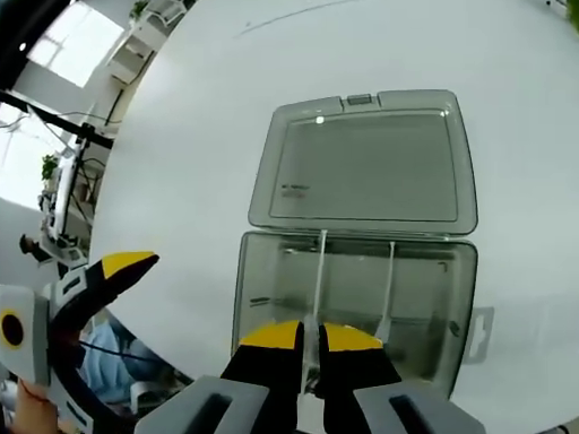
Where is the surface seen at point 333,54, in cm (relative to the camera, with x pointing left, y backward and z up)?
(-4.7, -23.4, 19.3)

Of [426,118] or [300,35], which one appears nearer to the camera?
[426,118]

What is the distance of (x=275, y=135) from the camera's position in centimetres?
20.5

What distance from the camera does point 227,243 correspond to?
24.2cm

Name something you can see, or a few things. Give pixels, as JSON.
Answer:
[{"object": "long clear divider", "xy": [319, 280]}]

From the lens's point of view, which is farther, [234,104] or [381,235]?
[234,104]

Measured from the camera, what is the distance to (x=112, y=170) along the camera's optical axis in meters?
0.49

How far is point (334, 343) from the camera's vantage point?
3.48 inches

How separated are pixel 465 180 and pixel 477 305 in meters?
0.09

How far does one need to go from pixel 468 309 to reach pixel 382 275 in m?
0.07

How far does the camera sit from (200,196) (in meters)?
0.28

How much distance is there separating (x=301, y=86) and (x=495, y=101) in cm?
20.8

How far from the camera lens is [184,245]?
0.905ft

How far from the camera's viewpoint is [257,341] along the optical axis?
3.48 inches

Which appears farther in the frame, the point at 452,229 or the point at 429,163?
the point at 429,163

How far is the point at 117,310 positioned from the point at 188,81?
468mm

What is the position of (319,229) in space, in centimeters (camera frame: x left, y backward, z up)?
(-2.0, -16.2, -0.9)

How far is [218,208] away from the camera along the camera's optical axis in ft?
0.85
